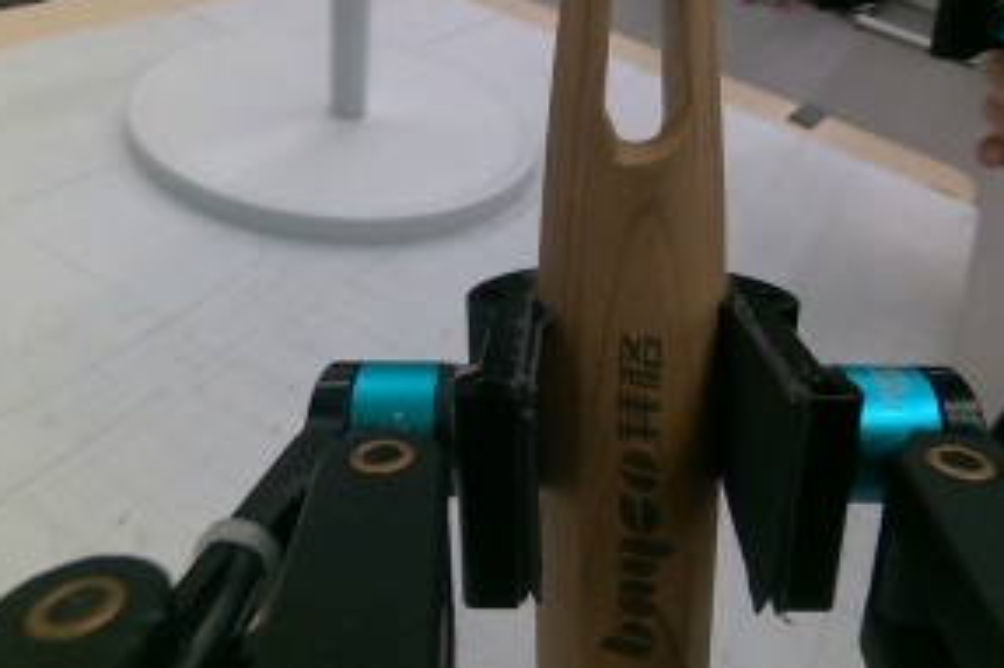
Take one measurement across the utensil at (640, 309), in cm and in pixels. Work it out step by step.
Real size ~ 1.8 cm
Edges: (550, 309), (714, 310)
Size in pixels = sqrt((714 - 550)**2 + (310 - 309)**2) = 164 px
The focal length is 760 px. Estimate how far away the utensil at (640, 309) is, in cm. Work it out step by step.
Distance = focal length * real size / size in pixels = 760 * 1.8 / 164 = 8.3 cm
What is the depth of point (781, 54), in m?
2.779
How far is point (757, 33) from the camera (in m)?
2.919
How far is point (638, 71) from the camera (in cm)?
56.7
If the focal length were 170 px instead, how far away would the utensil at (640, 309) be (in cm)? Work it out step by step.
Distance = focal length * real size / size in pixels = 170 * 1.8 / 164 = 1.9 cm
